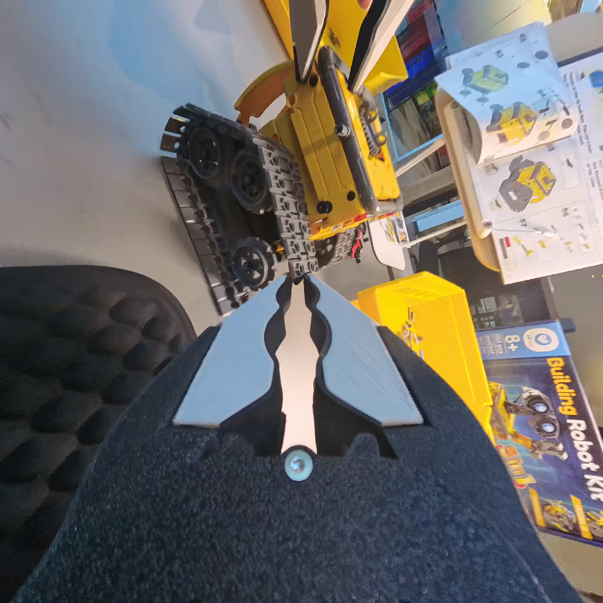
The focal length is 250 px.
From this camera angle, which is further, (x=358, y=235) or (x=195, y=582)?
(x=358, y=235)

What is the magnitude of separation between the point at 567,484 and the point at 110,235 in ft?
2.084

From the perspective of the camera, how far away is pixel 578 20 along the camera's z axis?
361mm

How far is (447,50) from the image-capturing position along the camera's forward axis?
11.483 feet

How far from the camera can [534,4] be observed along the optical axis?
2.886 metres

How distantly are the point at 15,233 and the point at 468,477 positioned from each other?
0.190 meters

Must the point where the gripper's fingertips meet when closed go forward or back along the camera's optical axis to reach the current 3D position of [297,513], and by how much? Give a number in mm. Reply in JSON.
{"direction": "back", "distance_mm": 108}

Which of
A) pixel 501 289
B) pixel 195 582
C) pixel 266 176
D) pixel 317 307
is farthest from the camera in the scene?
pixel 501 289

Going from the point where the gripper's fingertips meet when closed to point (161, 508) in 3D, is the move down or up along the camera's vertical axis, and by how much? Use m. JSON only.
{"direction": "down", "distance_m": 0.052}

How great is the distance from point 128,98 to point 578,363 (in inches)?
176.08

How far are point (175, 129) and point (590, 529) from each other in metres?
0.670

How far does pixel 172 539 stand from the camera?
4.2cm

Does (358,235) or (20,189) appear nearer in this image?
(20,189)

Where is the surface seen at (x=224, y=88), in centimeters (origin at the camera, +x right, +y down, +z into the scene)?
(-7.4, -20.6, 24.4)

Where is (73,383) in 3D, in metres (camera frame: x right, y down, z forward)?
(-0.095, 0.035, 0.106)

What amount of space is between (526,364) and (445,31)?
506.0cm

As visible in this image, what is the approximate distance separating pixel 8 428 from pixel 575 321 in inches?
171.51

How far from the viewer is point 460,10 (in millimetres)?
3308

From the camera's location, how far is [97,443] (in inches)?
4.23

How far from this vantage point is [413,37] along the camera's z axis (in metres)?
3.819

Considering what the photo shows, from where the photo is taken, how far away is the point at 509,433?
17.18 inches

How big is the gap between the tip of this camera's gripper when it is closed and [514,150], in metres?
0.426

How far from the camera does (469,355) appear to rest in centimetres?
47.4

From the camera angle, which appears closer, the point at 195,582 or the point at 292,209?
the point at 195,582

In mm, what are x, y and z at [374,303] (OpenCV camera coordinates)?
(85, 2, 294)

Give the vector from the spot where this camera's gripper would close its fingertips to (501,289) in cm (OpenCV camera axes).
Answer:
(141.9, -7.1, 164.1)

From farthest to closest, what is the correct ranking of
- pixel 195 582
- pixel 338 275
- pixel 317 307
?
pixel 338 275, pixel 317 307, pixel 195 582
